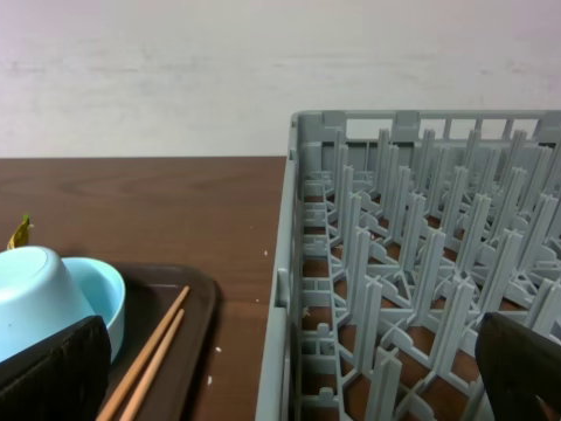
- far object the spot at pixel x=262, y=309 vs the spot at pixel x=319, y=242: The spot at pixel x=319, y=242.
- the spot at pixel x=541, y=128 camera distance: 46.4 centimeters.
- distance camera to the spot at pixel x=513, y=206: 37.2 centimeters.
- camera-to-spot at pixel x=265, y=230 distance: 43.4 centimeters.
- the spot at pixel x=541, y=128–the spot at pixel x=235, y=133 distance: 41.7 centimeters.
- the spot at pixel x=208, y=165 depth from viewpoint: 58.8 centimeters.
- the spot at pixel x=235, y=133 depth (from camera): 59.6 centimeters.
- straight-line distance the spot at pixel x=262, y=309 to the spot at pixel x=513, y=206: 26.7 centimeters.
